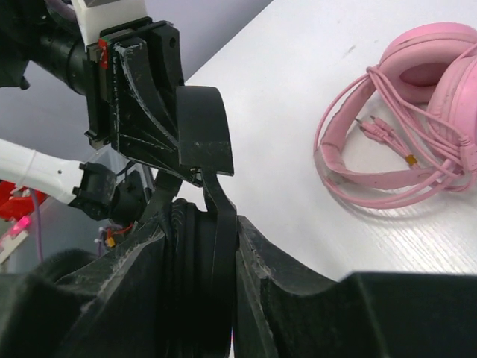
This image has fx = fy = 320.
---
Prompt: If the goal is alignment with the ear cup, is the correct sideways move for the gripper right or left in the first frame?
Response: right

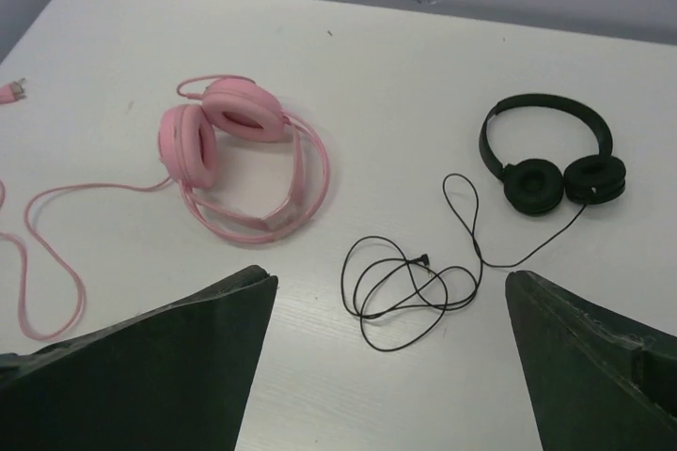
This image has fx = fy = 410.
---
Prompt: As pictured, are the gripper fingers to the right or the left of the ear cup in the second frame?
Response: left

